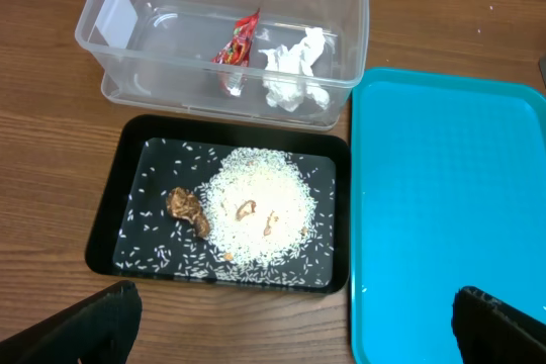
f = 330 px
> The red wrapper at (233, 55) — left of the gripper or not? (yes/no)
Yes
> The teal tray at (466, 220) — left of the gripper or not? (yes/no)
No
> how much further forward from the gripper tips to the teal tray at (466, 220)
28 cm in the pointing direction.
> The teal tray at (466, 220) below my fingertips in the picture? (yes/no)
No.
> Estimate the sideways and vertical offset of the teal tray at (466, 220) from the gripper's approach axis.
The gripper should go 21 cm right and 15 cm down.
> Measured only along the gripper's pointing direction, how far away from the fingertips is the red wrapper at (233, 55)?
About 38 cm.
